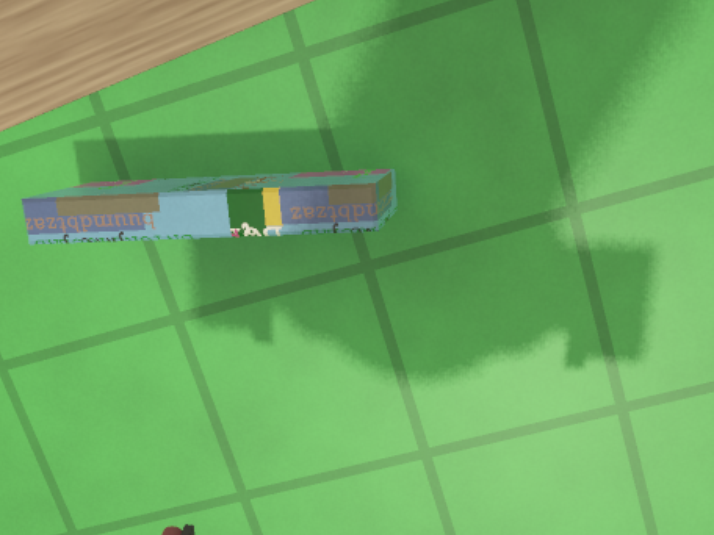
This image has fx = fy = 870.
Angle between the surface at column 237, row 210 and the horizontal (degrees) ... 0°
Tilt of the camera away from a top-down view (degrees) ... 15°
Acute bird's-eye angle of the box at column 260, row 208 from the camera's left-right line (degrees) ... 4°
